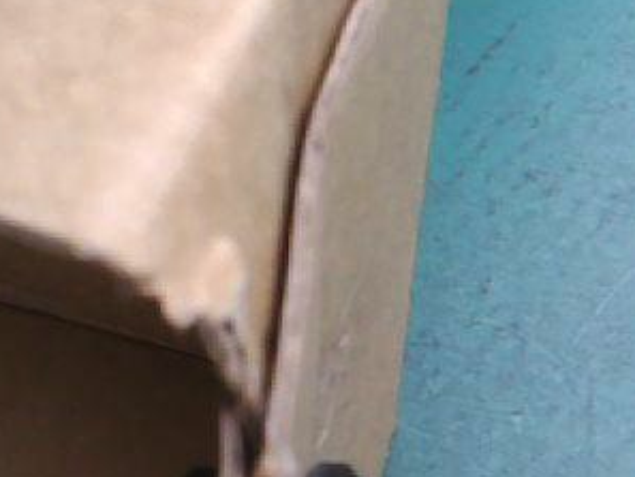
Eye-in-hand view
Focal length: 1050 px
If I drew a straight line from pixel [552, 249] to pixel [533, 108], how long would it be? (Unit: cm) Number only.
4.8
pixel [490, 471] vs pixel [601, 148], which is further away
pixel [601, 148]
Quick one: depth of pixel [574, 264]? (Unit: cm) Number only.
29.0
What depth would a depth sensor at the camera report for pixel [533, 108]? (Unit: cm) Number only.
31.7
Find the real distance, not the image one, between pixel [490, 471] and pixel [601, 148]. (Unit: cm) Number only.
10.3
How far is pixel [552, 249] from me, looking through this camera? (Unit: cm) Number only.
29.3
